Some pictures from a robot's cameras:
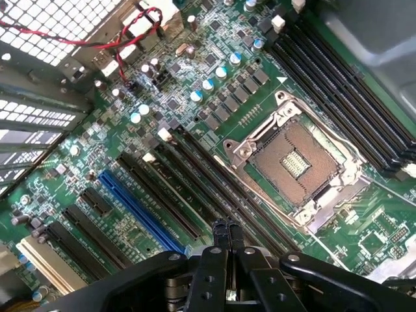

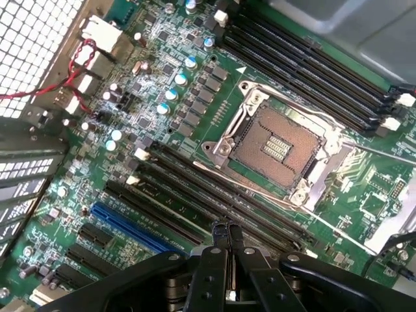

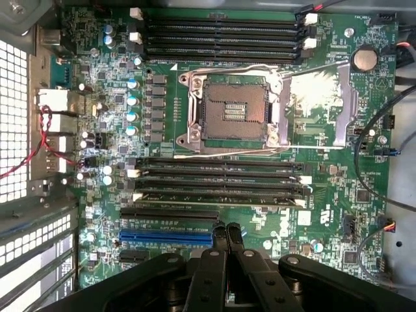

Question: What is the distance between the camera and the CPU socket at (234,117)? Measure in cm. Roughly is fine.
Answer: Roughly 23 cm

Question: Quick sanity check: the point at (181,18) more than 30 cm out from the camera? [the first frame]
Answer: No

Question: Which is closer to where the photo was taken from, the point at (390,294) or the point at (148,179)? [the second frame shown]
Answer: The point at (390,294)

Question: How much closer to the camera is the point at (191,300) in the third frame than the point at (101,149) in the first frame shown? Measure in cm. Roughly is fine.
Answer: 13 cm

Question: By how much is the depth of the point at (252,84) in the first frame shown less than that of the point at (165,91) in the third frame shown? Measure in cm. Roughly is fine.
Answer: 4 cm

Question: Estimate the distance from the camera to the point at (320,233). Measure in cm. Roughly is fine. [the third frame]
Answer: Roughly 23 cm

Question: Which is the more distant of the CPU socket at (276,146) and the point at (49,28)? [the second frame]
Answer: The CPU socket at (276,146)

